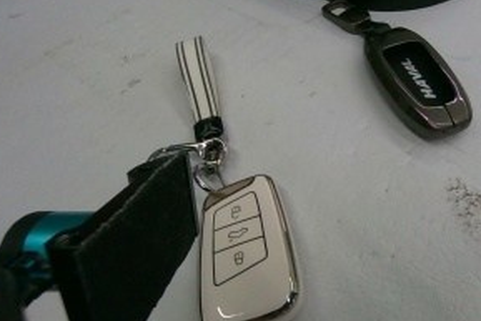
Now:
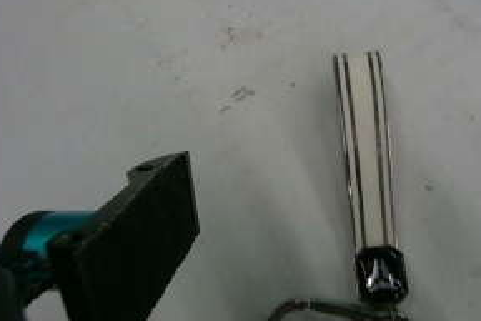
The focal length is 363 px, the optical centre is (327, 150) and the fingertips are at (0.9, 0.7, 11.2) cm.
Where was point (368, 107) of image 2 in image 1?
[195, 63]
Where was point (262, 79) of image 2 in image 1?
[145, 73]
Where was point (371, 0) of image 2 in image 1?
[210, 25]
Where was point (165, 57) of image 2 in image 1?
[85, 78]
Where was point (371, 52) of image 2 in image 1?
[196, 37]
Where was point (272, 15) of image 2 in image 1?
[151, 45]
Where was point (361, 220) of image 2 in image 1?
[198, 112]
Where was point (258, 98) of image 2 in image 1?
[143, 82]
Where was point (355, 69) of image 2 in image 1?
[187, 46]
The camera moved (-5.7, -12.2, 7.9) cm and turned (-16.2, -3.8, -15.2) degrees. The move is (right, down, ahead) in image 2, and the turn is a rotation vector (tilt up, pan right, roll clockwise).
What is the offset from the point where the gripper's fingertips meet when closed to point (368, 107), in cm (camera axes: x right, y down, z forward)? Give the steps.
In image 1: (195, 63)
Lens distortion: small
Corrected for the turn = (195, 63) rotated by (16.2, 3.8, 15.2) degrees = (251, -86)
Parallax in y = -86 - 107 = -193 px
Pixels from centre = -86 - 150 = -236 px
Depth = (focal length * move down - pixels from centre * move ahead) / parallax = (363 * (-12.2) - (-236) * 7.9) / (-193) = (-4428.6 - (-1864.4)) / (-193) = -2564.2 / (-193) = 13.3 cm
Right of the camera = (x - centre x) * depth / focal length = (368 - 327) * 13.3 / 363 = 1.5 cm
Down from the camera = (y - centre y) * depth / focal length = (107 - 150) * 13.3 / 363 = -1.6 cm
Offset = (right, down, depth) - fingertips = (1.5, -1.6, 13.3) - (0.9, 0.7, 11.2) = (0.6, -2.3, 2.1) cm
If I closed now, would that point be between the fingertips? no
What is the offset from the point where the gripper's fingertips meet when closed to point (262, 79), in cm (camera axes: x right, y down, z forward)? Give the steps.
In image 1: (145, 73)
Lens distortion: small
Corrected for the turn = (145, 73) rotated by (16.2, 3.8, 15.2) degrees = (196, -88)
Parallax in y = -88 - 79 = -167 px
Pixels from centre = -88 - 150 = -238 px
Depth = (focal length * move down - pixels from centre * move ahead) / parallax = (363 * (-12.2) - (-238) * 7.9) / (-167) = (-4428.6 - (-1880.2)) / (-167) = -2548.4 / (-167) = 15.3 cm
Right of the camera = (x - centre x) * depth / focal length = (262 - 327) * 15.3 / 363 = -2.7 cm
Down from the camera = (y - centre y) * depth / focal length = (79 - 150) * 15.3 / 363 = -3.0 cm
Offset = (right, down, depth) - fingertips = (-2.7, -3.0, 15.3) - (0.9, 0.7, 11.2) = (-3.6, -3.7, 4.1) cm
If I closed now, would that point be between the fingertips? no
